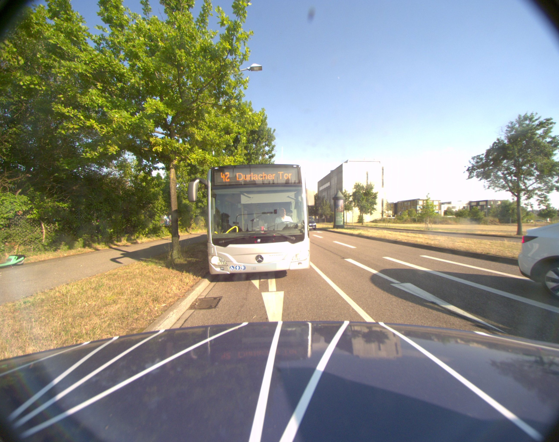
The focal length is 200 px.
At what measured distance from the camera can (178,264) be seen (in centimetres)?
636

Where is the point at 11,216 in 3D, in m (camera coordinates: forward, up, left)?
(6.17, 0.22, 8.45)

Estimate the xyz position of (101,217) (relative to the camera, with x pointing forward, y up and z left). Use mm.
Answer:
(9715, 296, 8859)

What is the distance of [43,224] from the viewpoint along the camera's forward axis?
7.38 m

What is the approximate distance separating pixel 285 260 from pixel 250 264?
807mm

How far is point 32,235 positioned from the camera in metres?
6.97

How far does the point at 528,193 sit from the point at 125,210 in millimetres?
34015

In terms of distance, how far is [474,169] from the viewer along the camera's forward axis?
20394mm

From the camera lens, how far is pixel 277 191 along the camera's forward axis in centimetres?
469

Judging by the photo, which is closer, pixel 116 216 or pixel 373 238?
pixel 116 216

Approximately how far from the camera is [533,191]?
55.8 feet

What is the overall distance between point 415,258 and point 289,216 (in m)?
5.63

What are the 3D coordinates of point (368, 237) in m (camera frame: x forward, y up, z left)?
(15.01, -1.06, -6.72)

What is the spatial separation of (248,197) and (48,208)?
8428mm

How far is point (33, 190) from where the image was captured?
24.2 ft

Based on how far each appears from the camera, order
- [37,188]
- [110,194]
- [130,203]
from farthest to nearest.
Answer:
[130,203], [110,194], [37,188]

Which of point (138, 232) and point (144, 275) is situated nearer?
point (144, 275)

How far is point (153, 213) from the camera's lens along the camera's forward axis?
13793 millimetres

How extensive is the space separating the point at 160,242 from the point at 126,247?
2.35 metres

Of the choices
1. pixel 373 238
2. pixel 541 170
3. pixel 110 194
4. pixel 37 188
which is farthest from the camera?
pixel 541 170

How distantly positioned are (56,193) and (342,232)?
1969cm

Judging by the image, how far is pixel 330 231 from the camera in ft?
76.3

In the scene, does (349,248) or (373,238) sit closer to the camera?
(349,248)
